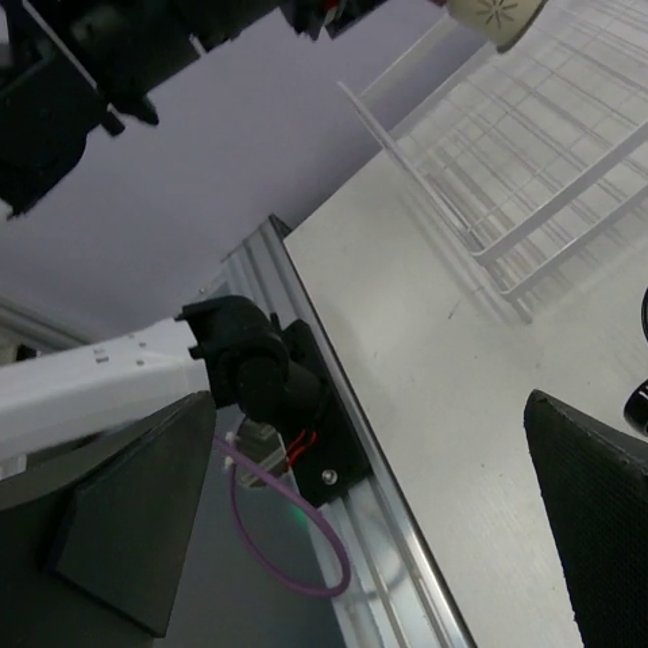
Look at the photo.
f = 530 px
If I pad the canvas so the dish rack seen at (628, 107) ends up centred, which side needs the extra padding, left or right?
Right.

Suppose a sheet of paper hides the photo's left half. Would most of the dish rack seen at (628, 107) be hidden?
No.

